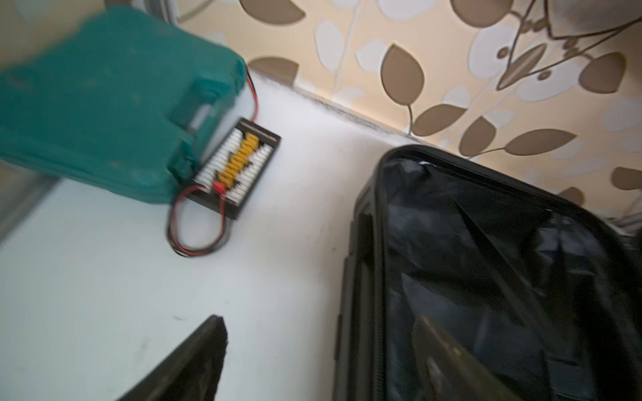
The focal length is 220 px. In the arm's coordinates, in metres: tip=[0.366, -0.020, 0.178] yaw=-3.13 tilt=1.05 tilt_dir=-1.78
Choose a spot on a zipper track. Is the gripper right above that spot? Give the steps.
Zipper track: pixel (383, 250)
Going straight down, the gripper lands at: (262, 337)
Offset right in the picture ≈ 0.082 m
Offset up in the picture ≈ 0.060 m
Picture right, in the arm's axes = (cos(yaw), sin(yaw)) = (cos(-3.13), sin(-3.13)) = (-1.000, -0.012)
Picture up, in the arm's axes = (-sin(yaw), cos(yaw)) = (0.012, -1.000)
Move = offset right × picture right + offset up × picture up = 0.082 × (-1.000, -0.012) + 0.060 × (0.012, -1.000) = (-0.081, -0.061) m
New position = tip + move = (0.366, -0.020) + (-0.081, -0.061) = (0.285, -0.081) m
Distance to move = √((-0.081)² + (-0.061)²) = 0.101 m
Lined up (within 0.02 m)? 0.101 ≥ 0.02, so no
